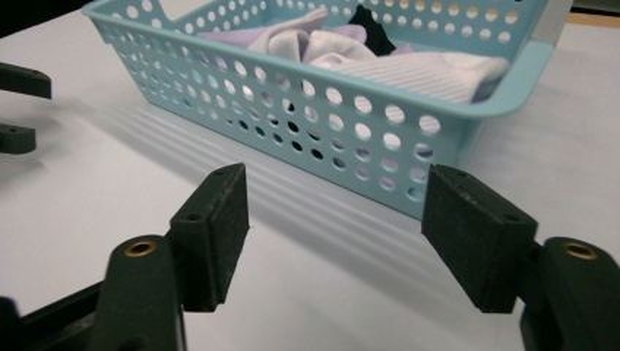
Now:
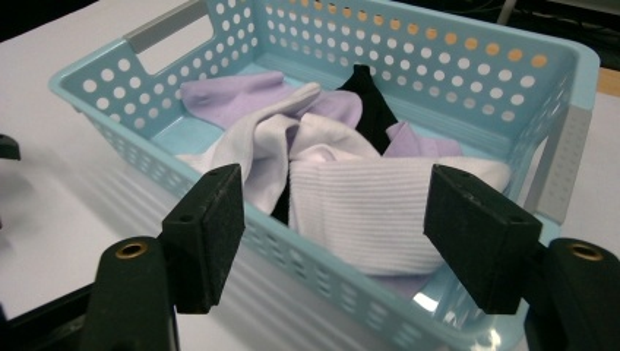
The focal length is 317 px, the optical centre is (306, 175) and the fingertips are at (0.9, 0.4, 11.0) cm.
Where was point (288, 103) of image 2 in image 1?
[299, 21]
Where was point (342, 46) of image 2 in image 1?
out of view
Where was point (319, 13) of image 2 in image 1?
out of view
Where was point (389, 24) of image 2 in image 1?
out of view
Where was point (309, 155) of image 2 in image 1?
[319, 64]
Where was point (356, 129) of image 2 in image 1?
[361, 43]
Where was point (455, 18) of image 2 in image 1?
out of view
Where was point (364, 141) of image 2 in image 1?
[370, 52]
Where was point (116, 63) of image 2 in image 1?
[140, 2]
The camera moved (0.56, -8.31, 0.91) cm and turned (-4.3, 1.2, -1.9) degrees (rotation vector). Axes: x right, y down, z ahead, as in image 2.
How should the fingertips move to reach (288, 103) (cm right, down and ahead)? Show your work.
In image 1: (299, 21)
Lens distortion: small
Without the rotation = (299, 21) rotated by (4.3, -1.2, 1.9) degrees = (298, -10)
Parallax in y = -10 − 103 = -113 px
Pixels from centre = -10 − 175 = -185 px
Depth = (focal length × move down − pixels from centre × move ahead) / parallax = (317 × (-8.31) − (-185) × 0.91) / (-113) = (-2634.27 − (-168.35)) / (-113) = -2465.92 / (-113) = 21.8 cm
Right of the camera = (x − centre x) × depth / focal length = (288 − 306) × 21.8 / 317 = -1.2 cm
Down from the camera = (y − centre y) × depth / focal length = (103 − 175) × 21.8 / 317 = -5.0 cm
From the fingertips = (right, down, depth) − fingertips = (-1.2, -5.0, 21.8) − (0.9, 0.4, 11.0) = (-2.1, -5.4, 10.8) cm
Is that point where the fingertips would close? no
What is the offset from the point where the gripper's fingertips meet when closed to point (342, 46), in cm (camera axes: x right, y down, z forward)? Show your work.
In image 1: out of view, so can't triangulate
Estimated depth ≈ 29.4 cm
Right of the camera = (x − centre x) × depth / focal length = (342 − 306) × 29.4 / 317 = 3.3 cm
Down from the camera = (y − centre y) × depth / focal length = (46 − 175) × 29.4 / 317 = -12.0 cm
From the fingertips = (right, down, depth) − fingertips = (3.3, -12.0, 29.4) − (0.9, 0.4, 11.0) = (2.4, -12.4, 18.4) cm
Is that point where the fingertips would close? no
